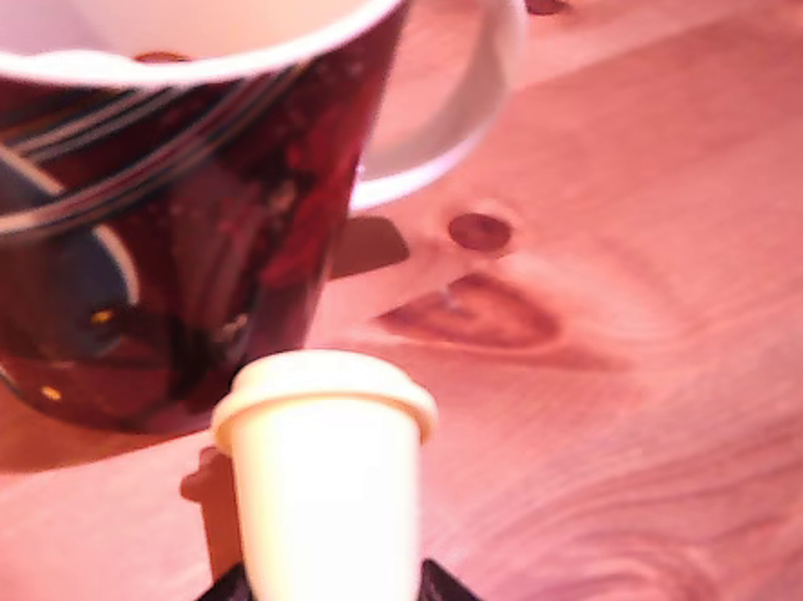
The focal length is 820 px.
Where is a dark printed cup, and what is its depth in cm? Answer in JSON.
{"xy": [131, 238], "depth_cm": 10.5}
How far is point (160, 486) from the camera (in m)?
0.146
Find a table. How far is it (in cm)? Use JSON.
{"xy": [657, 419], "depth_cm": 16.6}
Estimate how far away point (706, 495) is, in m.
0.157
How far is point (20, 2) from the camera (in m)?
0.142
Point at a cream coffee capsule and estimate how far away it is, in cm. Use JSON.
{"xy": [325, 500], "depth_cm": 11.7}
